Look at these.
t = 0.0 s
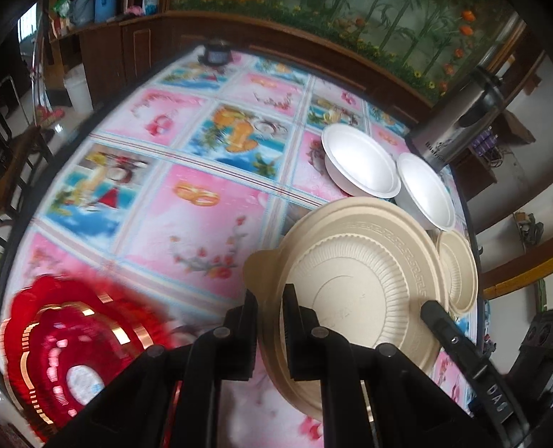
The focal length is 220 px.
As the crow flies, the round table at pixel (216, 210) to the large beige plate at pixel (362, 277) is 16 cm.
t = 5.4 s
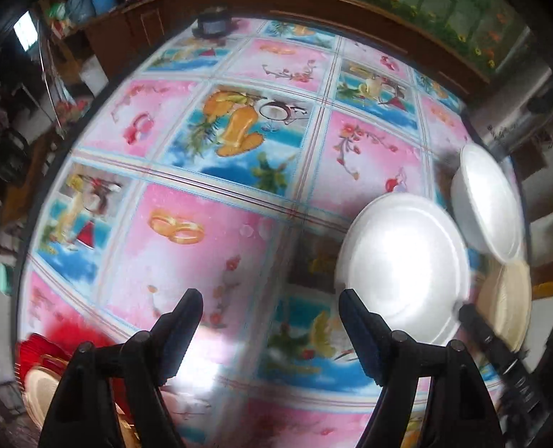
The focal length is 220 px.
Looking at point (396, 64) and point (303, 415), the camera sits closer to point (303, 415).
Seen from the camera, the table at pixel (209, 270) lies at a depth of 16 cm.
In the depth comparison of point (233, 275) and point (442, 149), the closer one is point (233, 275).
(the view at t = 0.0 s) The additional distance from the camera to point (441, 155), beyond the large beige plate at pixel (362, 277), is 22 cm.
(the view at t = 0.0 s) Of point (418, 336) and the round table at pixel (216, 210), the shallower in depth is point (418, 336).
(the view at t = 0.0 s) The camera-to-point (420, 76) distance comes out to 85 cm.
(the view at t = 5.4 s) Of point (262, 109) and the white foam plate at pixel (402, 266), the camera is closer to the white foam plate at pixel (402, 266).
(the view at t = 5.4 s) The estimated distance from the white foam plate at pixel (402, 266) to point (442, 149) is 21 cm.
